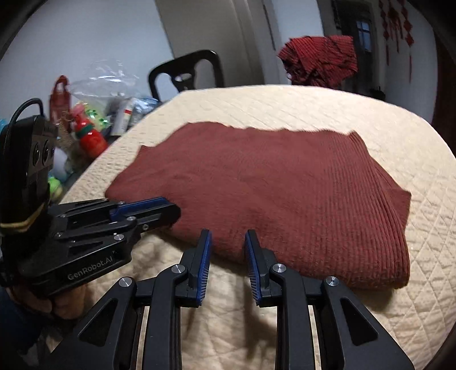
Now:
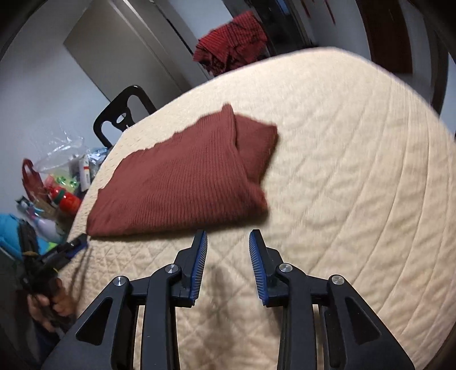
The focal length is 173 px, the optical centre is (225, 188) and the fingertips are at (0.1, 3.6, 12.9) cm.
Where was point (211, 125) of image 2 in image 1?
[342, 146]
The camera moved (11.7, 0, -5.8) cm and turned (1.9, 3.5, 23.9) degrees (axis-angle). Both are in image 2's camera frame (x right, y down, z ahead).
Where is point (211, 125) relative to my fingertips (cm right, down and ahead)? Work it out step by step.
Match in image 1: (342, 146)
Lens distortion: too large to triangulate
Depth: about 23.3 cm
Right of the camera: about -2.1 cm
Down from the camera: about -8.9 cm
From the fingertips = (right, down, depth) - fingertips = (-2.1, -8.9, 23.3) - (0.1, 3.6, 12.9) = (-2.2, -12.5, 10.4) cm
Between the fingers? no
